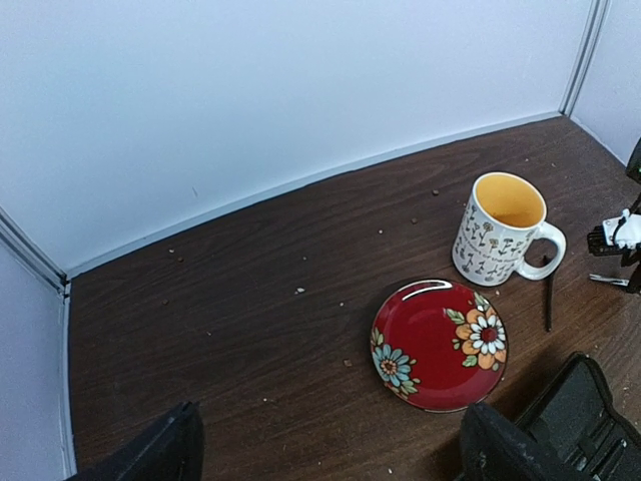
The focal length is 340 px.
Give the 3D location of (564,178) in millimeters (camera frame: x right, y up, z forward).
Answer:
(435, 132, 509)

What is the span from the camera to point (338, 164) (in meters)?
0.56

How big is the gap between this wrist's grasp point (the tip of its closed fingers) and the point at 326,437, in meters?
0.26

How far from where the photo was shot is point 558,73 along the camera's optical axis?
0.58 meters

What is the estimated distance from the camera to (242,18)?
33.1 centimetres

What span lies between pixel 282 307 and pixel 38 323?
40.6cm

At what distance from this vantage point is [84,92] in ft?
1.02

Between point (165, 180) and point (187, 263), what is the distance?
0.13 m

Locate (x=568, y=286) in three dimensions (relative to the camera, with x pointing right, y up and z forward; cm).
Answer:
(33.2, -4.9, 38.5)

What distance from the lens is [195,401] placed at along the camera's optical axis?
1.115ft

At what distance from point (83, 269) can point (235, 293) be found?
303mm

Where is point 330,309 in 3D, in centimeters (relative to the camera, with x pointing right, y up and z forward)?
(0.1, -7.0, 40.1)

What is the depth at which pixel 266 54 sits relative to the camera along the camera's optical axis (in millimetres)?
379

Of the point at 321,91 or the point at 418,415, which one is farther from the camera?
the point at 321,91

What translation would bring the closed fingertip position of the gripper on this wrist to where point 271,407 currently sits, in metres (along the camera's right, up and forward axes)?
(-0.063, -0.116, 0.241)

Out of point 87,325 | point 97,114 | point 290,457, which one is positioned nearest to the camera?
point 290,457

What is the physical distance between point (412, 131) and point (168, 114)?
1.332ft

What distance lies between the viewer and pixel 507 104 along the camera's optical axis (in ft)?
1.97

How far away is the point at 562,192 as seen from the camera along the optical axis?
49.0 centimetres

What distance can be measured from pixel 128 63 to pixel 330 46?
0.860ft

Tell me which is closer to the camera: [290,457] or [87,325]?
[290,457]

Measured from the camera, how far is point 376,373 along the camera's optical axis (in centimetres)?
34.9

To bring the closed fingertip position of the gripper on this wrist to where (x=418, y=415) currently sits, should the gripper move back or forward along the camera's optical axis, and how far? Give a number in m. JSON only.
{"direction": "forward", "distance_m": 0.224}

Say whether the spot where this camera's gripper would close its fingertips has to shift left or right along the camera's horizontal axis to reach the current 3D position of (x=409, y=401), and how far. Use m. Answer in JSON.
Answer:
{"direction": "right", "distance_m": 0.080}

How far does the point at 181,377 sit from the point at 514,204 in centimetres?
44.7

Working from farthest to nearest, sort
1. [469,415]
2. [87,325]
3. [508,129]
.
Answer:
[508,129] > [87,325] > [469,415]

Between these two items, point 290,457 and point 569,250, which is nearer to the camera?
point 290,457
